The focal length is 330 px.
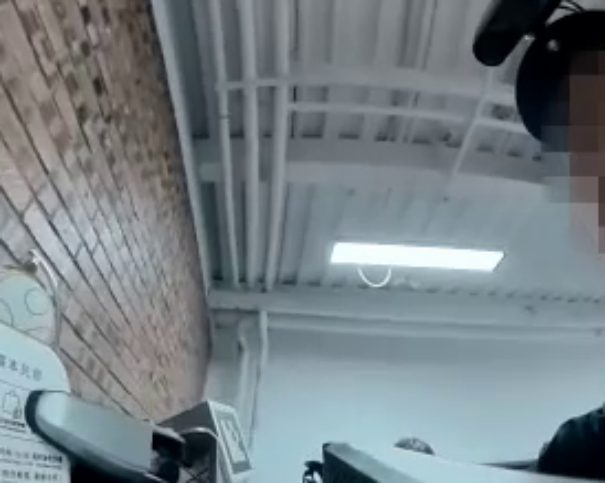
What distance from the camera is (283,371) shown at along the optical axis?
3.01 metres

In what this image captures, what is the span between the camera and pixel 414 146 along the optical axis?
7.666 feet

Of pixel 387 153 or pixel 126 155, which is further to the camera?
pixel 387 153

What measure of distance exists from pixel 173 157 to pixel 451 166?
5.430 ft

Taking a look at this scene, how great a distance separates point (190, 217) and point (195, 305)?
2.106ft

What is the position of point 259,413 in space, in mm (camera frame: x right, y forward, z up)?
(-294, 2705, -1492)

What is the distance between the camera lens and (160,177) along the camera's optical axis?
1.24 meters

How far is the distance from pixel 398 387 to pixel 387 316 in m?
0.71

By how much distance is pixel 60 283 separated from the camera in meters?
0.55

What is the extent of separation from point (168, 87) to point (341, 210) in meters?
1.70

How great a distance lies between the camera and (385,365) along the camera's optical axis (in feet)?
10.63

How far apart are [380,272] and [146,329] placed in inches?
96.21

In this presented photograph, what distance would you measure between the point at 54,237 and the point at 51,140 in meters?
0.20

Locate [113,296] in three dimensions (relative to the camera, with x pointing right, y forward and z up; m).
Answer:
(-0.514, 0.811, -0.151)

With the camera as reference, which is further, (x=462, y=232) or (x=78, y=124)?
(x=462, y=232)

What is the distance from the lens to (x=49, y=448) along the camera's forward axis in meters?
0.11

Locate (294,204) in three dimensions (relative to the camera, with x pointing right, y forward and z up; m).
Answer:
(-0.054, 2.678, 0.292)

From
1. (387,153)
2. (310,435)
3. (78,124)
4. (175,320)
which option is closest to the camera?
(78,124)

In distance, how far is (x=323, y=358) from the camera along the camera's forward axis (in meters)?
3.17

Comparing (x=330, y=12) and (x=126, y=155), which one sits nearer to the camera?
(x=126, y=155)

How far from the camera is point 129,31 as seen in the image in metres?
0.88

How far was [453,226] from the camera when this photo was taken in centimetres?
288.9

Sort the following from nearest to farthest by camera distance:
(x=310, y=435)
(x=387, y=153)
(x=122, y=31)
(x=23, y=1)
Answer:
(x=23, y=1) → (x=122, y=31) → (x=387, y=153) → (x=310, y=435)
